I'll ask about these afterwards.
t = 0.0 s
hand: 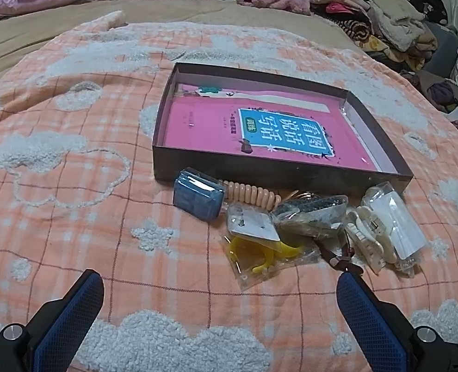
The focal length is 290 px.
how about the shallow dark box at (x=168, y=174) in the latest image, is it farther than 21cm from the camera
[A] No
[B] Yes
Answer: B
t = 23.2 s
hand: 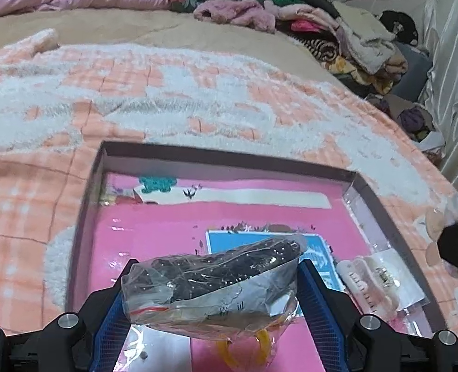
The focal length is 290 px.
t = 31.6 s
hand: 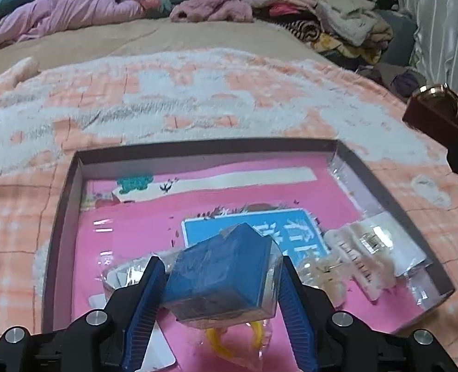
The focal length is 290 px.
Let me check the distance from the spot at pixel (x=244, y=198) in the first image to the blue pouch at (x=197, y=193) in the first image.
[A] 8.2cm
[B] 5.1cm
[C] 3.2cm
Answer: B
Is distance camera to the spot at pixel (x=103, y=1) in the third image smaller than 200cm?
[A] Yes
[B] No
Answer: A
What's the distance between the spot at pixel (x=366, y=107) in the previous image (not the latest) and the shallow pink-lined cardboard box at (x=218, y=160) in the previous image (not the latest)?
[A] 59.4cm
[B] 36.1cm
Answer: A
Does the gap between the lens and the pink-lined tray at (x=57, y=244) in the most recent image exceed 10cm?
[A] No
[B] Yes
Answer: B
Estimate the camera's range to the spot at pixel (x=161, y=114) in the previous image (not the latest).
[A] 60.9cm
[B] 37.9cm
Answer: B
